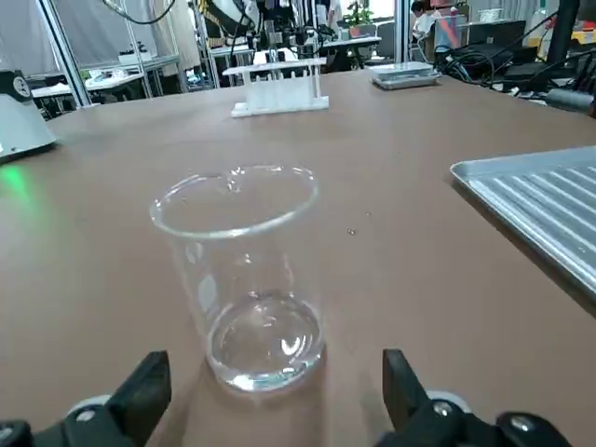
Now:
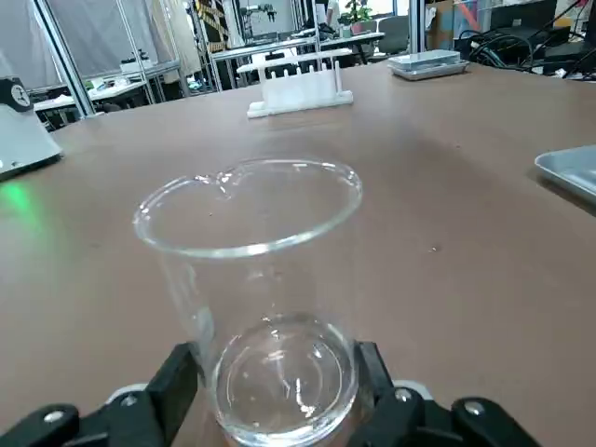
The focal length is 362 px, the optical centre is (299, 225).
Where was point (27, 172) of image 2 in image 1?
[25, 157]
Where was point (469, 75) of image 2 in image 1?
[439, 88]
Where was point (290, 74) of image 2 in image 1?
[272, 78]
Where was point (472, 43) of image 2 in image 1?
[447, 57]
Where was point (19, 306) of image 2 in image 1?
[19, 265]
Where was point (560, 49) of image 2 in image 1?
[520, 69]
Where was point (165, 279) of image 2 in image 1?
[139, 248]
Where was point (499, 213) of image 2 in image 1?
[412, 208]
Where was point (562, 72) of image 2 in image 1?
[516, 90]
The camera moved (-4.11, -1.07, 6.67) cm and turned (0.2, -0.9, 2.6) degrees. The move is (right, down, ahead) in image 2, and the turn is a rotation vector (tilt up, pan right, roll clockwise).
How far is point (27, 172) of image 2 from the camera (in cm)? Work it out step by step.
In image 1: (25, 157)
Lens distortion: small
Corrected for the turn = (25, 157) rotated by (-0.2, 0.9, -2.6) degrees = (31, 171)
Parallax in x = 31 − 27 = 4 px, too small to triangulate
Estimated depth ≈ 65.4 cm
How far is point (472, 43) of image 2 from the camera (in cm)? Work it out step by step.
In image 1: (447, 57)
Lens distortion: small
Corrected for the turn = (447, 57) rotated by (-0.2, 0.9, -2.6) degrees = (446, 51)
Parallax in x = 446 − 472 = -26 px
Pixels from centre = 446 − 299 = 147 px
Depth = (focal length × move right − pixels from centre × move ahead) ÷ parallax = (362 × (-4.11) − 147 × 6.67) ÷ (-26) = (-1487.82 − 980.49) ÷ (-26) = -2468.31 ÷ (-26) = 94.9 cm
